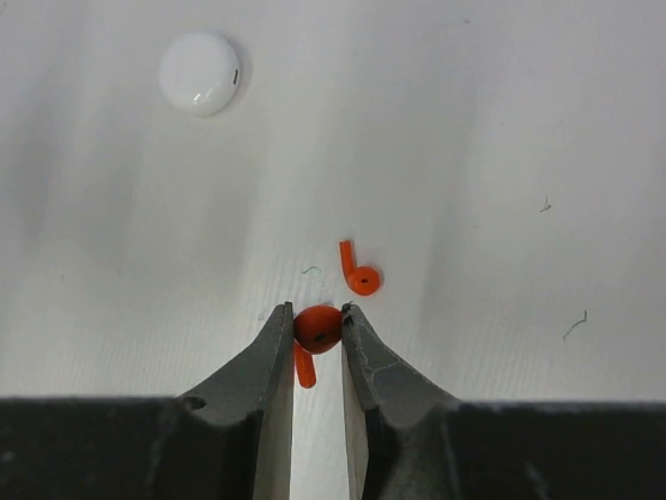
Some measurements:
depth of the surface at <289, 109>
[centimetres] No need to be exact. 27
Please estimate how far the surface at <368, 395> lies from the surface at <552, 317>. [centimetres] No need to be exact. 18
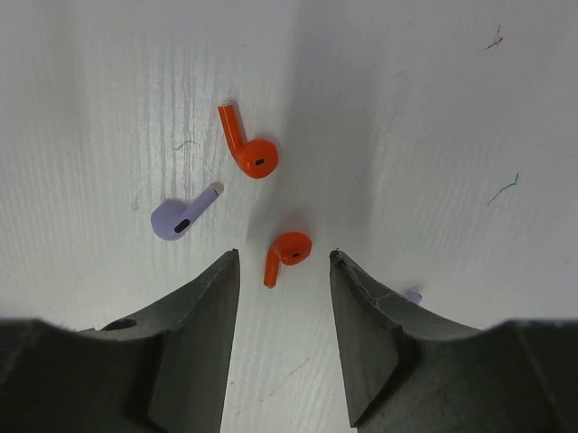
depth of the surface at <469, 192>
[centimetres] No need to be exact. 15
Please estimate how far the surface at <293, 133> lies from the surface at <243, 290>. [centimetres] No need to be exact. 8
